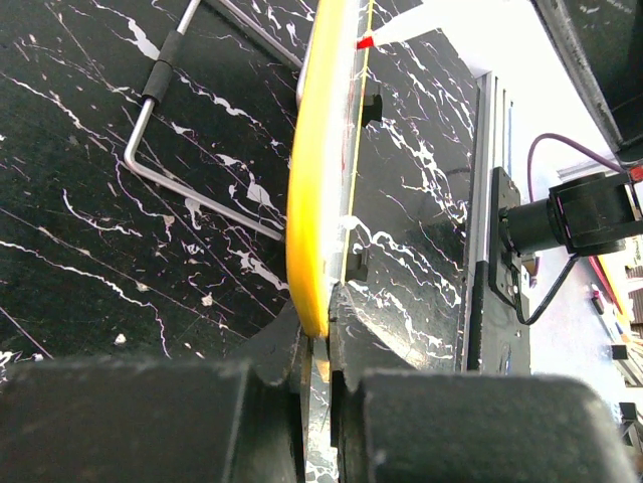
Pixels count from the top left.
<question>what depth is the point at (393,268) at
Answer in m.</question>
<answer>About 0.34 m.</answer>
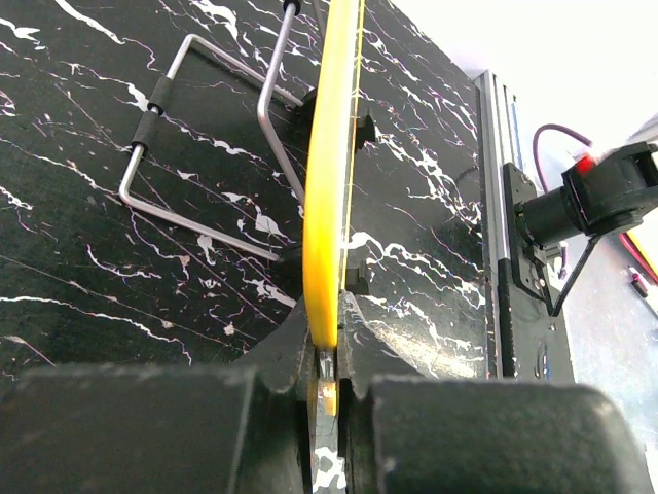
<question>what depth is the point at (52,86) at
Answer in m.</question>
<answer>About 0.22 m.</answer>
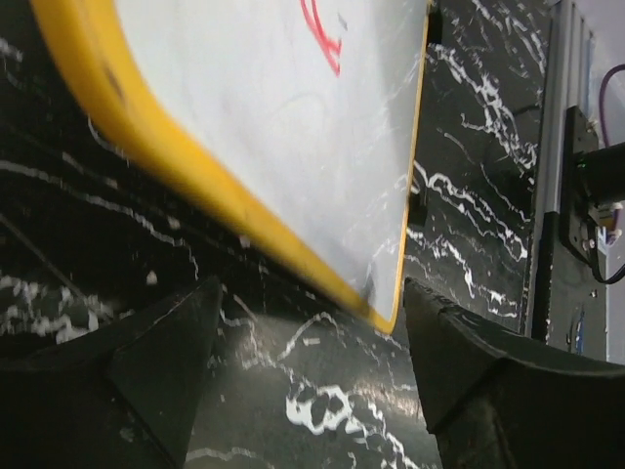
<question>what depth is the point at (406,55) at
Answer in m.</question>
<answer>About 0.23 m.</answer>
